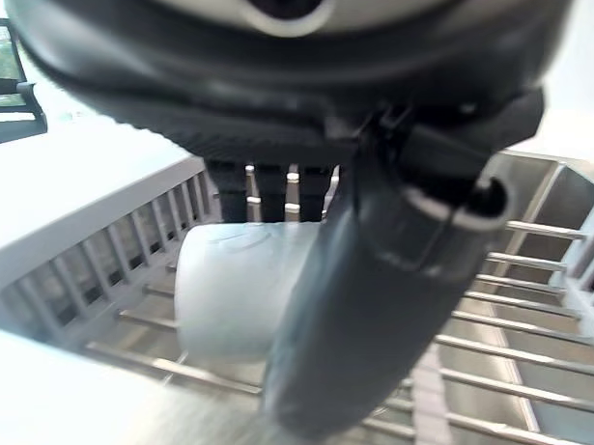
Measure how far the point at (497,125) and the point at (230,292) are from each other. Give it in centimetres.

around 8.8 cm

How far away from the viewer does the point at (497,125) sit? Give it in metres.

around 0.054 m

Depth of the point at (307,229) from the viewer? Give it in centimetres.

around 11.0 cm

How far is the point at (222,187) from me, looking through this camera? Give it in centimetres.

around 12.1 cm

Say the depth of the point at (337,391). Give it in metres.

around 0.072 m

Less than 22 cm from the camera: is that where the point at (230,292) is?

yes

